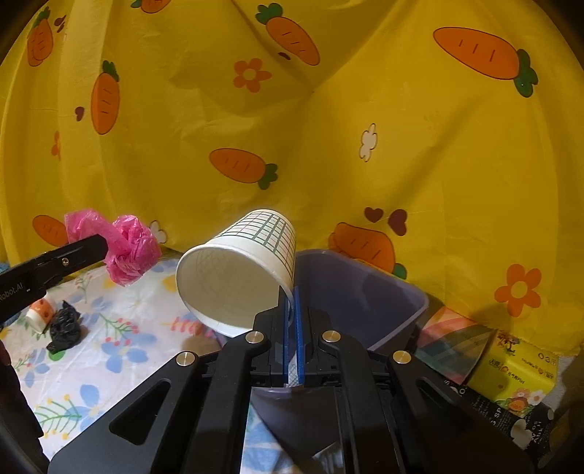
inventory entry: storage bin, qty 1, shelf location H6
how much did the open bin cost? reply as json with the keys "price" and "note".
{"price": null, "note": "can't tell the price from the photo"}
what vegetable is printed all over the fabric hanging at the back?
carrots
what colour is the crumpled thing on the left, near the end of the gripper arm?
the crumpled thing is pink.
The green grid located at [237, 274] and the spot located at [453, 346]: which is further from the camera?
the spot located at [453, 346]
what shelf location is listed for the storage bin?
H6
